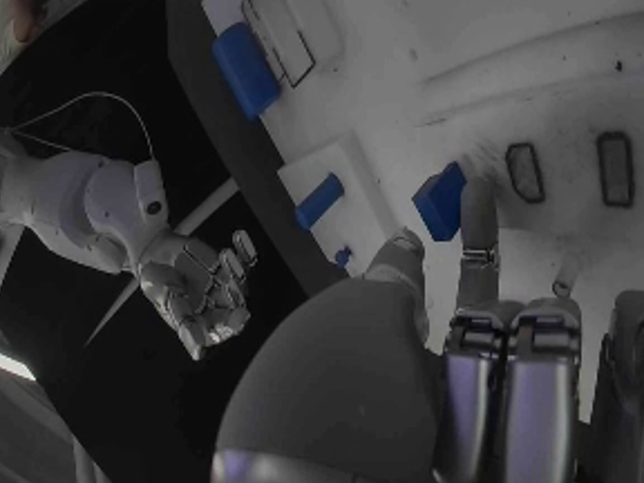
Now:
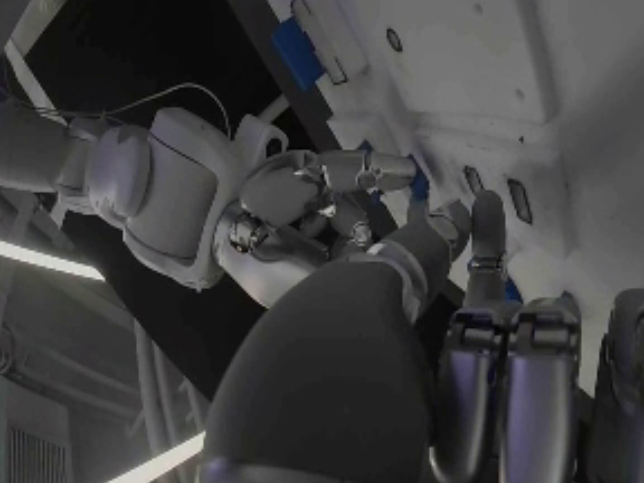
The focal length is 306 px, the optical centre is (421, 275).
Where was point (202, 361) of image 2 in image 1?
[144, 479]
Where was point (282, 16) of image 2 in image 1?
[227, 39]
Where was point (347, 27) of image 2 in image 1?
out of view
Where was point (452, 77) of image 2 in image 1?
out of view
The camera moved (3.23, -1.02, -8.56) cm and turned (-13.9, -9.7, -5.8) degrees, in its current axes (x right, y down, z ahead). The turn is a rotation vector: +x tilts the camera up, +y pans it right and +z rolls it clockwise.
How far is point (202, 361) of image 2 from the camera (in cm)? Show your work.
Same point in image 1: (144, 479)
Lens distortion: too large to triangulate
Depth ≈ 127.1 cm
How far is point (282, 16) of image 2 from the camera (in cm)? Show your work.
Same point in image 1: (227, 39)
Lens distortion: too large to triangulate
Depth ≈ 28.5 cm
